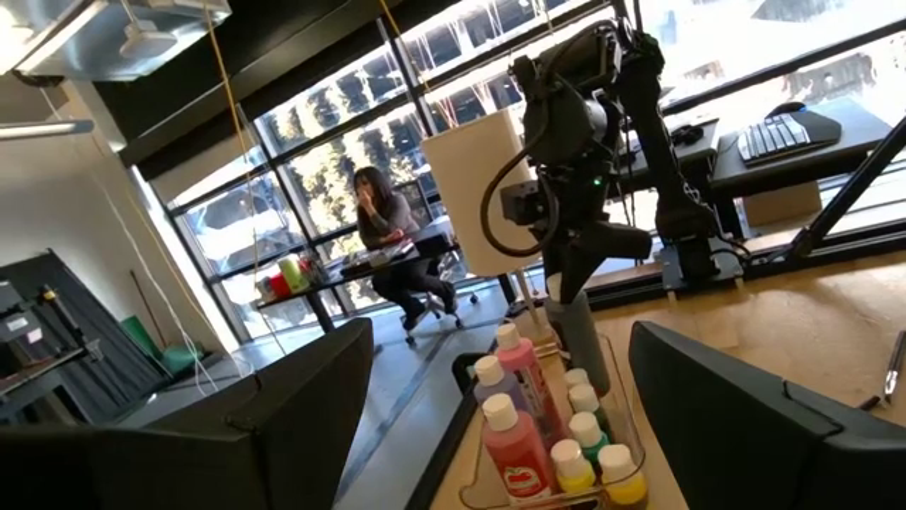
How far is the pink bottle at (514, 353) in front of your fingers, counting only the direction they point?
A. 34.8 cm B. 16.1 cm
A
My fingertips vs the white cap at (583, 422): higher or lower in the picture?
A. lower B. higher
B
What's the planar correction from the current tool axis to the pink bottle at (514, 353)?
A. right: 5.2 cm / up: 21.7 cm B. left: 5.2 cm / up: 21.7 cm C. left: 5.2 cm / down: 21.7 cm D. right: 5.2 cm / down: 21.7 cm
D
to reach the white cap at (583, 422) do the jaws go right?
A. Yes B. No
A
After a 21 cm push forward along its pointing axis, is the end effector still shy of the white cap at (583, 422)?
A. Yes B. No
A
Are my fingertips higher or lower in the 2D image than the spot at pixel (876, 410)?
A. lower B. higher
B
